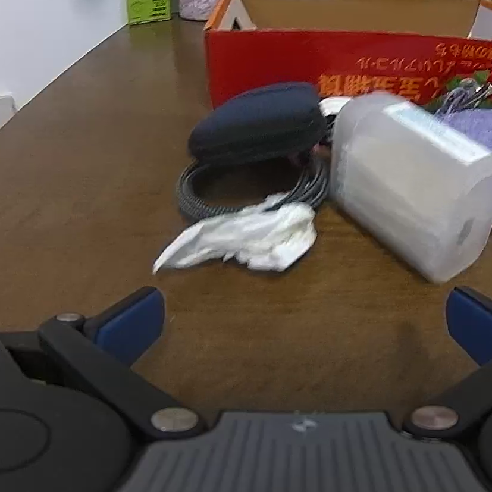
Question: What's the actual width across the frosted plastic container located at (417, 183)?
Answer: 9.3 cm

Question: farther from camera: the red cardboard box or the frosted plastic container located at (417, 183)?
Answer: the red cardboard box

